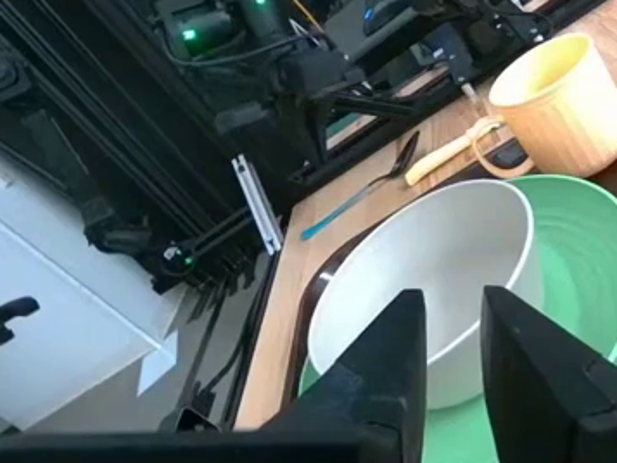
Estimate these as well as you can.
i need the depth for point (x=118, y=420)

2.99 m

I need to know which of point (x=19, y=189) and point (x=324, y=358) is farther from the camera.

Point (x=19, y=189)

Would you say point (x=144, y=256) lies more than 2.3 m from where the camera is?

Nope

